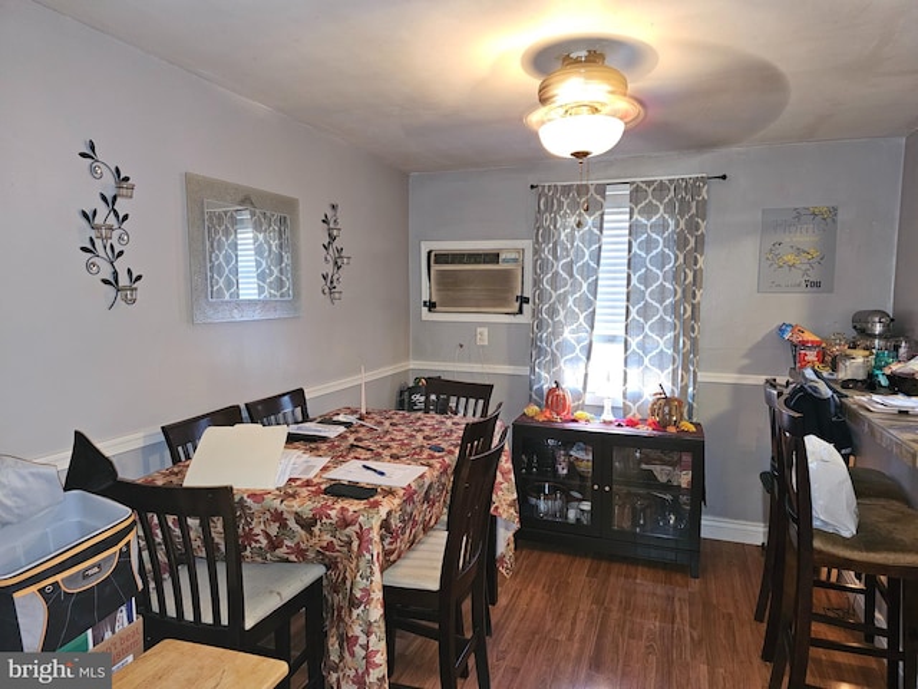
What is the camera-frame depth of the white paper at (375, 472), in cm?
196.6
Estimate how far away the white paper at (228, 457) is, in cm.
187.9
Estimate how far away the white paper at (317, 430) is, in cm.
252.1
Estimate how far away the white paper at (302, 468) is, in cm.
202.1
